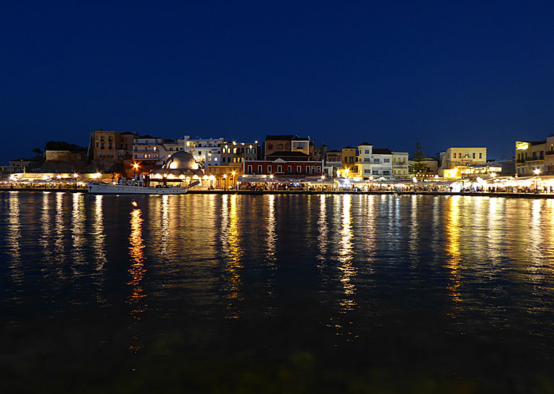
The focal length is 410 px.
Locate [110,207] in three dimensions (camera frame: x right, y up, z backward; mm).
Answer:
(-15783, -998, -38578)

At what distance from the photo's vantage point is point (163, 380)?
531 centimetres

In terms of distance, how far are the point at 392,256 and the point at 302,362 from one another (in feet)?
28.6

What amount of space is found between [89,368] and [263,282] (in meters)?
5.09

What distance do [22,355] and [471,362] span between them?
6493 mm

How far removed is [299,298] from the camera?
8814mm

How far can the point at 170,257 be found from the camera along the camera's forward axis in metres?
13.3

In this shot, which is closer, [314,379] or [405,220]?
[314,379]

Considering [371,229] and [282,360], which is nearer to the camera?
[282,360]

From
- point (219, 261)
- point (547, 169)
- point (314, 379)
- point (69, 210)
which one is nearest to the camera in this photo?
point (314, 379)

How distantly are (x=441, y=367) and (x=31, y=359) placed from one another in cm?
583

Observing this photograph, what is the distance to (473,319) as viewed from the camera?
7.53m

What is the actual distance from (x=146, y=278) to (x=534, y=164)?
3039 inches

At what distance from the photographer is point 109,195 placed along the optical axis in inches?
2756

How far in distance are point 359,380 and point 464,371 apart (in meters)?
1.50

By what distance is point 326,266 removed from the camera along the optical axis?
39.8 feet

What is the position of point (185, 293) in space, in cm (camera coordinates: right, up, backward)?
(-206, -217, -917)

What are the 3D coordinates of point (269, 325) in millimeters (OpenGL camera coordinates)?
(-136, -2273, -7206)

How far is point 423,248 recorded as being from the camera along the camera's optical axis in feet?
50.7

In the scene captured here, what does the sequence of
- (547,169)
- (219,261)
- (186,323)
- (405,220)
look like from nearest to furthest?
(186,323) < (219,261) < (405,220) < (547,169)

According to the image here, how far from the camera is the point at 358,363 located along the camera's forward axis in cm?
576

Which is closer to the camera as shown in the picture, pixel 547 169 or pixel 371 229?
pixel 371 229

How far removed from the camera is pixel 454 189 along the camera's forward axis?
79416 millimetres
